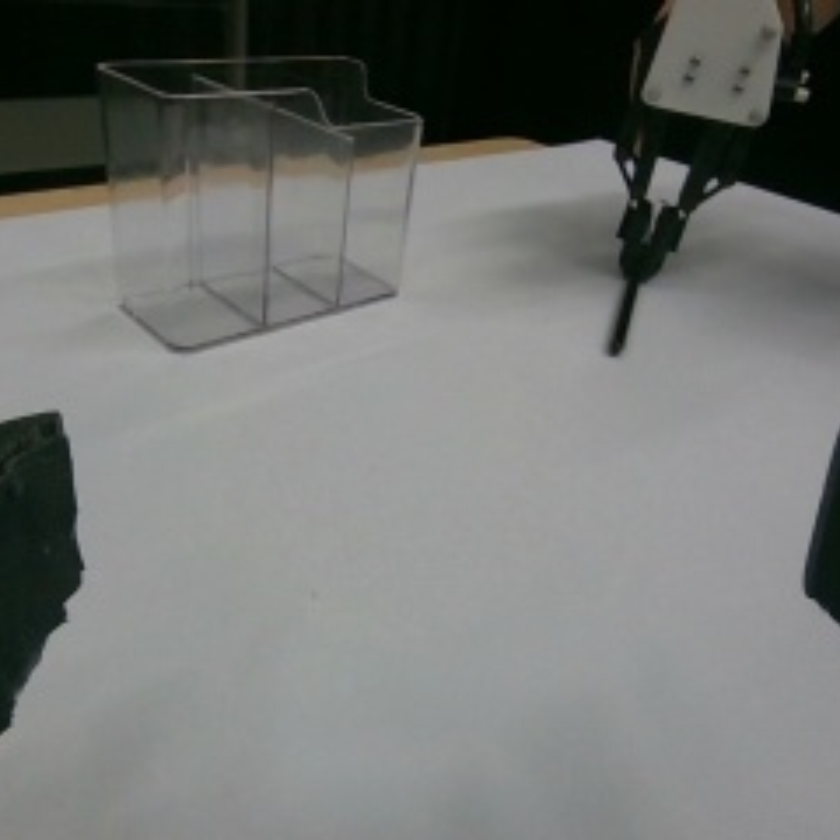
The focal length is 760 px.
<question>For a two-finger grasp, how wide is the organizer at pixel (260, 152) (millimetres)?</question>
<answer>Best guess: 134 millimetres.</answer>
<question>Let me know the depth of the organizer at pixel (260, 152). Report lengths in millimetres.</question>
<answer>Its depth is about 292 millimetres.</answer>
